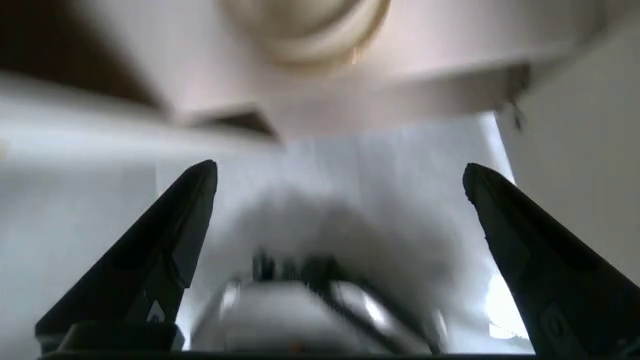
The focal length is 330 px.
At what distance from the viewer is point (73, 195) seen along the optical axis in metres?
0.685

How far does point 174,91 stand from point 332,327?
41.5 cm

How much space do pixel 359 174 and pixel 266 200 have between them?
242 mm

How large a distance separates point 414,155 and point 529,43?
0.438 metres

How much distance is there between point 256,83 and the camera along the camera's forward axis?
33.9 cm

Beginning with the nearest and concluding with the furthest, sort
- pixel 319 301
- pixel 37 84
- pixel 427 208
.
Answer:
pixel 37 84
pixel 319 301
pixel 427 208

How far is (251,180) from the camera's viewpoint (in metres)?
0.817

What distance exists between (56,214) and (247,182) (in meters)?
0.393

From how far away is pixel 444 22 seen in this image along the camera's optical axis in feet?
0.904

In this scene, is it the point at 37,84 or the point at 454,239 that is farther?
the point at 454,239

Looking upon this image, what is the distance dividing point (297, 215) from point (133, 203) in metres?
0.418

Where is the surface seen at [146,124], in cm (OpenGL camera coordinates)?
(-18.5, 5.9, -35.1)

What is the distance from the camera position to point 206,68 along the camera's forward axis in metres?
0.358

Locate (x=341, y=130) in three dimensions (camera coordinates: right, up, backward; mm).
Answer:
(44, 89, -601)

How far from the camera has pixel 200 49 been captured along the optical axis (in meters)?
0.359

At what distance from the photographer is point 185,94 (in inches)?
14.48

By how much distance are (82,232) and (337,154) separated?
22.78 inches

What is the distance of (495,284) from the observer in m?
0.653

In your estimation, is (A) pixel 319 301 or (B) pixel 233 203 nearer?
(A) pixel 319 301

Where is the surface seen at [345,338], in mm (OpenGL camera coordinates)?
(44, -254, -517)

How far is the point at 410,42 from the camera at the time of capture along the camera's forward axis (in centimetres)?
28.6

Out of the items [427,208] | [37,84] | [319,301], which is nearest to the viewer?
[37,84]

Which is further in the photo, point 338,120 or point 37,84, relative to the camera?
point 338,120
